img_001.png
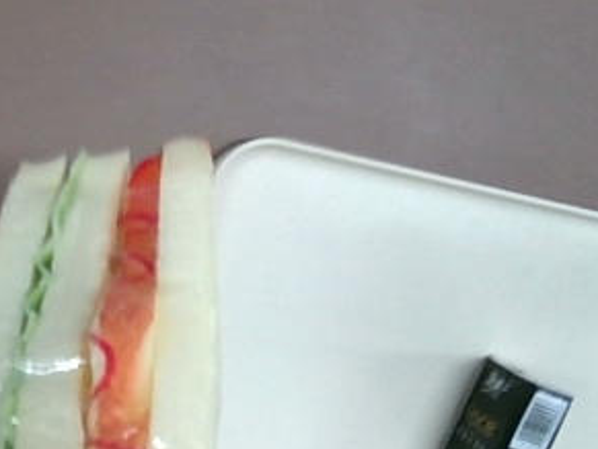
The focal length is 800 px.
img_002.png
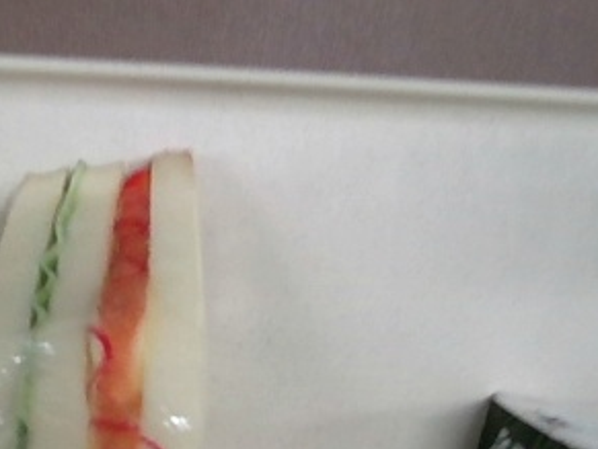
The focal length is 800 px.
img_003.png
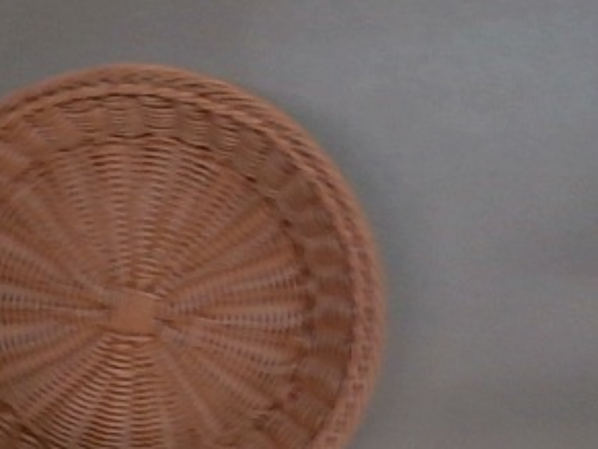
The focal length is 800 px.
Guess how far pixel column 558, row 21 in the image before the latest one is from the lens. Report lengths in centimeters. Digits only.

24.5

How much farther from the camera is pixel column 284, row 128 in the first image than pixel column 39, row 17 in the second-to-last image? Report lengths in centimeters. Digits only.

20.7

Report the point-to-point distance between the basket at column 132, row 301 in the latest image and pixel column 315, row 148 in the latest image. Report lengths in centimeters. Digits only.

14.8

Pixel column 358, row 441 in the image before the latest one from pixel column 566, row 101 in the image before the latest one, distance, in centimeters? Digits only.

11.5

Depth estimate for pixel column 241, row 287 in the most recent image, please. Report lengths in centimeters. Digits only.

50.3

